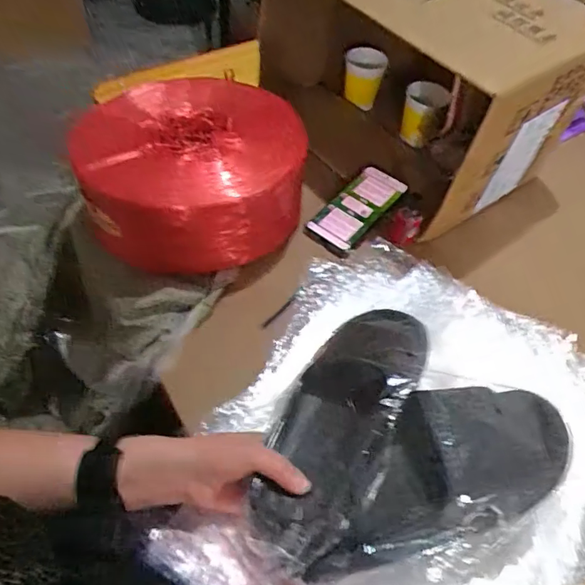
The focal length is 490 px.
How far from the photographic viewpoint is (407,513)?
15.47 inches

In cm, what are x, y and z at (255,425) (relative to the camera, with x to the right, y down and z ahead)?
(-3.8, 13.6, 50.3)

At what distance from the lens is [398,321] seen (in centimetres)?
53.9

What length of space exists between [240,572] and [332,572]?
0.090 metres

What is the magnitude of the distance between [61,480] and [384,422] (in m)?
0.290

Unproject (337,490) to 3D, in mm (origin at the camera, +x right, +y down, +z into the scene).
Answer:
(38, 169, 419)

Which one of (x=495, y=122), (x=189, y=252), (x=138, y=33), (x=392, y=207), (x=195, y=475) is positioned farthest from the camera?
(x=138, y=33)

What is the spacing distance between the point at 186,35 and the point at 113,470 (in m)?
2.140

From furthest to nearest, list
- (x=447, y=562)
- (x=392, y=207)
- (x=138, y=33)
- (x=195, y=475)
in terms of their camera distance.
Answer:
(x=138, y=33)
(x=392, y=207)
(x=195, y=475)
(x=447, y=562)

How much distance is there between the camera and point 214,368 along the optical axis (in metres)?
0.759

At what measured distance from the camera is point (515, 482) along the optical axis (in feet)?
1.317

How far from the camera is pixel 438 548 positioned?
0.381 meters

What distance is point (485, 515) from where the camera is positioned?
388mm

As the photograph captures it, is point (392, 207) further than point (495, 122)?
Yes

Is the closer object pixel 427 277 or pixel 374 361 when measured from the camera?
pixel 374 361

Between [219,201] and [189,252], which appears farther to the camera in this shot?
[189,252]

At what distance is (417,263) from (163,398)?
13.95 inches

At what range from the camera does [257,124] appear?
1.993ft

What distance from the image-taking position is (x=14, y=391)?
77.5 cm

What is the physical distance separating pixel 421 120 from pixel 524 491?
0.582 meters

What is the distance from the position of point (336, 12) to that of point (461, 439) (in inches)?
26.08

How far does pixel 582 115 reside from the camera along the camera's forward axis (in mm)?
906

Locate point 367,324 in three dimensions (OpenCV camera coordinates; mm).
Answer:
(81, 35, 528)
